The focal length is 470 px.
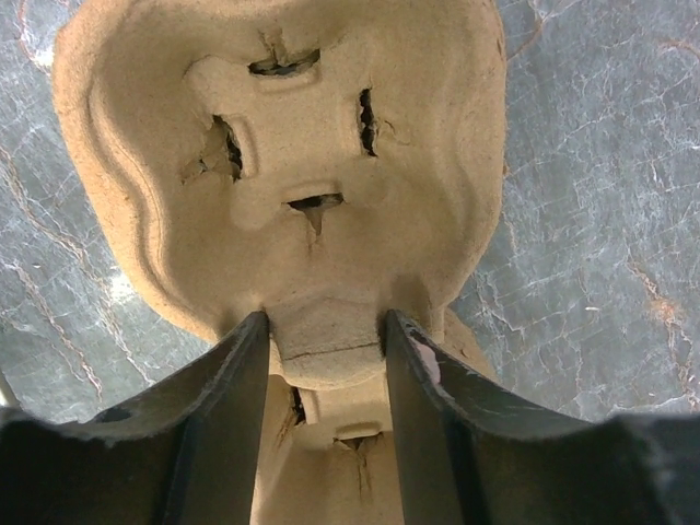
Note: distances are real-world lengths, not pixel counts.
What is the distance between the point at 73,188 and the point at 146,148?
0.335 ft

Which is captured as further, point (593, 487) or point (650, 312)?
point (650, 312)

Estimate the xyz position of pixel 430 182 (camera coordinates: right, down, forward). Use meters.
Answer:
(0.022, -0.022, 0.132)

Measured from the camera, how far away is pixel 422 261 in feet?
0.458

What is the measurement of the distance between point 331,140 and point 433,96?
0.045 meters

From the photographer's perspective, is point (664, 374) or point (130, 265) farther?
point (664, 374)

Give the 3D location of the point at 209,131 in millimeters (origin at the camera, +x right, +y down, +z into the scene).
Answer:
(-44, -41, 146)

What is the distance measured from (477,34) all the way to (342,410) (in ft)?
0.487

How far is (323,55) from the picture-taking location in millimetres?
141

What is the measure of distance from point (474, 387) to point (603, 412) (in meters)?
0.222

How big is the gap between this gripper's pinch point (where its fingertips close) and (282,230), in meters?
0.034

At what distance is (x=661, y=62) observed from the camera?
0.640 feet

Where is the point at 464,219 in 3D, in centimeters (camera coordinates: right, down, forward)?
(3.0, -1.1, 12.7)

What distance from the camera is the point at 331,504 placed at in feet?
0.629

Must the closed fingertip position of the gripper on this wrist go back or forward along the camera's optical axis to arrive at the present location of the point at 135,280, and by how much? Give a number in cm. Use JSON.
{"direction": "back", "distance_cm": 2.3}

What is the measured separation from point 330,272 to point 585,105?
0.136 metres

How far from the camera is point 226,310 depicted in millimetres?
140

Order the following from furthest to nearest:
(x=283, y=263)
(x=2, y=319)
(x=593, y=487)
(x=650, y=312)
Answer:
(x=650, y=312), (x=2, y=319), (x=283, y=263), (x=593, y=487)

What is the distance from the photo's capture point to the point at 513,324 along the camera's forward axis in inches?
9.39

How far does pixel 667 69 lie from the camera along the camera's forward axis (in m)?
0.196

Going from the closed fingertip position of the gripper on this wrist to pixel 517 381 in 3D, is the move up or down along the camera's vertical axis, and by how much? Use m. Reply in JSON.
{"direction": "down", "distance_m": 0.044}

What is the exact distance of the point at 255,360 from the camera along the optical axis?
11.3 centimetres

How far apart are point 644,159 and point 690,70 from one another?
37mm

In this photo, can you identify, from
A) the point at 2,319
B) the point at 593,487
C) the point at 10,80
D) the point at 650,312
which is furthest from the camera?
the point at 650,312

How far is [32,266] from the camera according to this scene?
0.207m

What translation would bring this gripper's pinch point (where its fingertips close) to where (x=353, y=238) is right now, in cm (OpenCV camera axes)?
(0.9, -2.7, 0.2)
